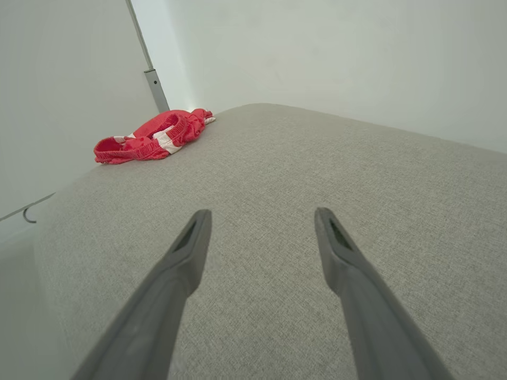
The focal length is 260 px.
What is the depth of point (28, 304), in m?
0.667
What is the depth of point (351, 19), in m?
0.501
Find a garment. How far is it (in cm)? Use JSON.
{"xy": [174, 128], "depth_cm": 39.5}
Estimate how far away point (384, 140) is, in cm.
34.3
